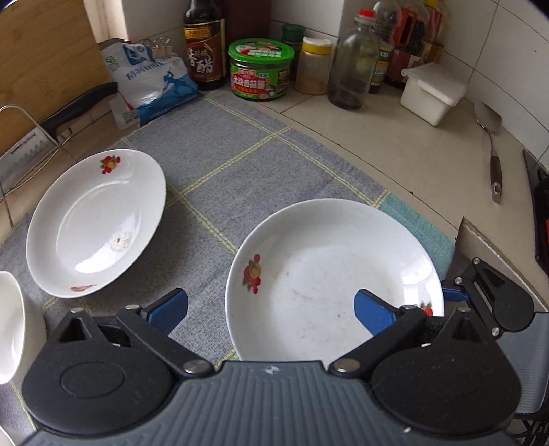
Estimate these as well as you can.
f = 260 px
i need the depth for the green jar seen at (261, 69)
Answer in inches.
12.5 inches.
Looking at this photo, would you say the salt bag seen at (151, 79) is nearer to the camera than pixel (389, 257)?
No.
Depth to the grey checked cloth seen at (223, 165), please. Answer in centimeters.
28.6 centimeters.
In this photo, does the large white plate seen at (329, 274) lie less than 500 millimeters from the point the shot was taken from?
Yes.
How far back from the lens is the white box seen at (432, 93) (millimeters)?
325 millimeters.
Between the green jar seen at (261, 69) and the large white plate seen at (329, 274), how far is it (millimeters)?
296 millimeters.
